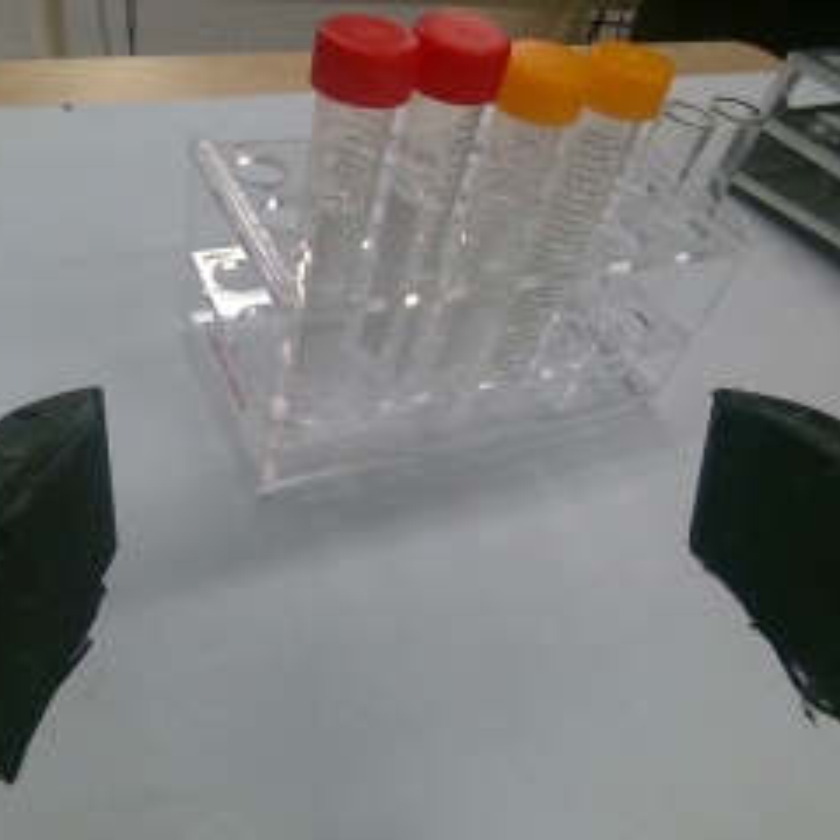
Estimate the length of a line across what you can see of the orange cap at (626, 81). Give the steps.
Physical span ≈ 1.7 cm
Endpoints: (594, 79), (668, 84)
Span in the image = sqrt((668 - 594)^2 + (84 - 79)^2) = 74 px
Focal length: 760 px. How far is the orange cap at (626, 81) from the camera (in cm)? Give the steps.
Distance = focal length * physical span / span in the image = 760 * 1.7 / 74 = 17.5 cm
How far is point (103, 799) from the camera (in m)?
0.164
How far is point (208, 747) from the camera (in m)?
0.175
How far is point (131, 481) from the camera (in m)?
0.225
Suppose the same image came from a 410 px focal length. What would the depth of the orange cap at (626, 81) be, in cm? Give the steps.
Distance = focal length * physical span / span in the image = 410 * 1.7 / 74 = 9.4 cm
